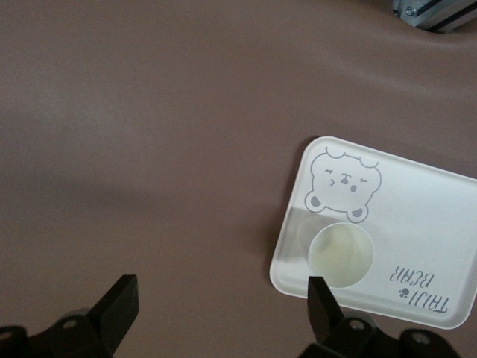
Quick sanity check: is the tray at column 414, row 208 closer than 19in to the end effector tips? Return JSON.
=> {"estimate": true}
